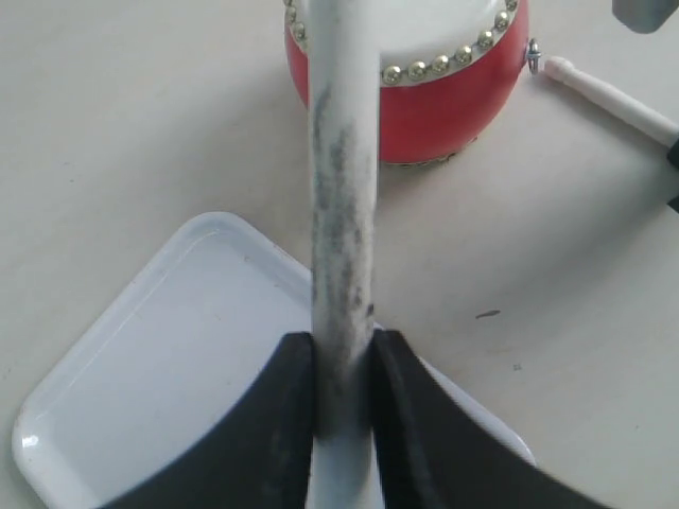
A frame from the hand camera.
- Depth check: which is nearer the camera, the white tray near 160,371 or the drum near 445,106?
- The drum.
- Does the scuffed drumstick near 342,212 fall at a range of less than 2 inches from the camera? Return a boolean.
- False
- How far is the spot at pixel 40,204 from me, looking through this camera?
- 15.3 inches.
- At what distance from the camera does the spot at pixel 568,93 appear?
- 13.5 inches.
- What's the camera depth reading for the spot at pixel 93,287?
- 14.0 inches.
